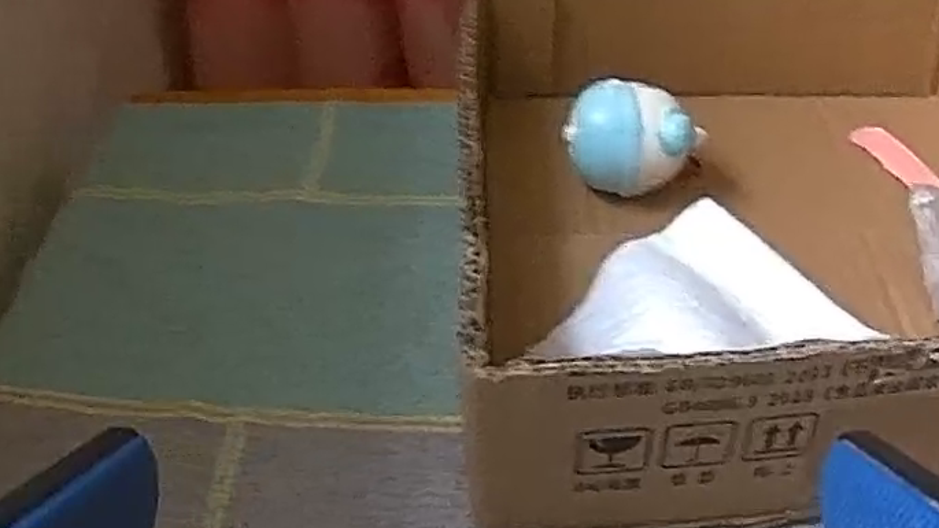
Hey, the place where the pink strip at x=901, y=155 is: how would the blue-and-white round toy at x=627, y=135 have to move to get there, in the camera's left/right, up/down and forward/back?
5.3 in to the right, 0.2 in down and 2.0 in forward
The direction from the patchwork cover at x=284, y=512 to the blue-and-white round toy in the image: down or up?
up
In terms of width, is the blue-and-white round toy smaller than 5 in? Yes or no?
yes
So in this shot, is the white folded cloth at x=695, y=299 right or left of the patchwork cover at x=284, y=512?
right
vertically in the picture, does the white folded cloth at x=695, y=299 go down or up to reach the patchwork cover at x=284, y=512?
down
